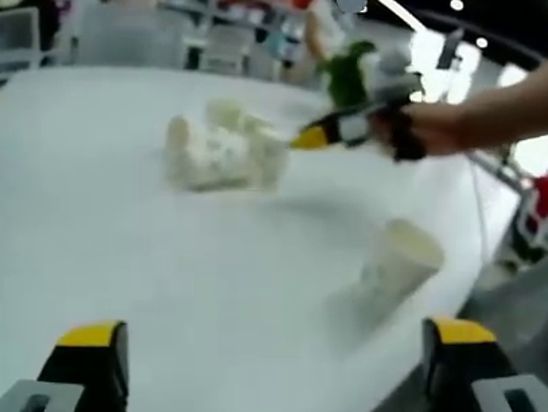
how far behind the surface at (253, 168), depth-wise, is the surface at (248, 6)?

385cm

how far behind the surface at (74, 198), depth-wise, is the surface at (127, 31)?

58cm

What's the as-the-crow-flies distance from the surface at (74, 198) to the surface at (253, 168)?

24cm

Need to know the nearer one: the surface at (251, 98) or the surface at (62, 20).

The surface at (251, 98)

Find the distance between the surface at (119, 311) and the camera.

20cm

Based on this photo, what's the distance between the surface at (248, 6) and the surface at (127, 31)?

448cm

